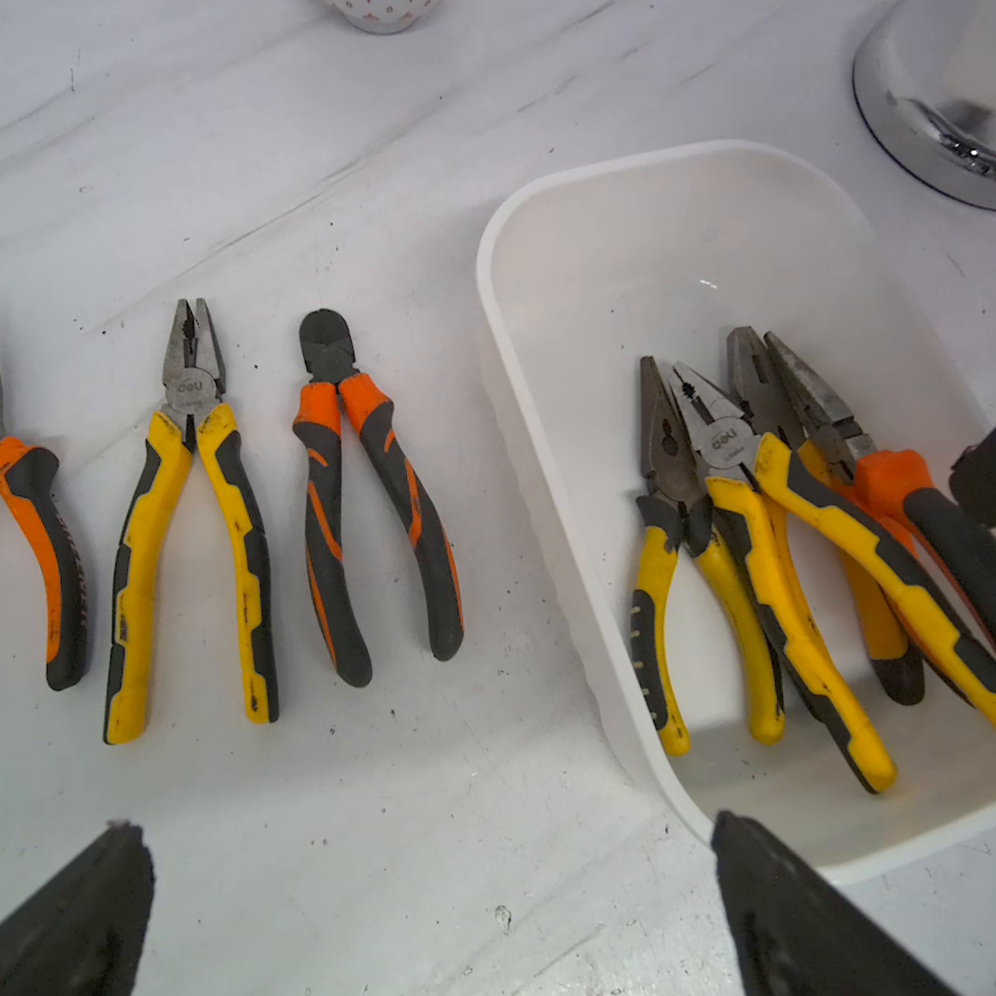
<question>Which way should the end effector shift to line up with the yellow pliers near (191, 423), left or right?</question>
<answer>Left.</answer>
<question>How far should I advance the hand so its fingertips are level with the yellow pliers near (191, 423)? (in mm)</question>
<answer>~172 millimeters.</answer>
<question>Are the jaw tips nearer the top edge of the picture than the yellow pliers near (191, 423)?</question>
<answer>No.</answer>
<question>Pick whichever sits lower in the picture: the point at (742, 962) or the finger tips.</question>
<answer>The point at (742, 962).</answer>
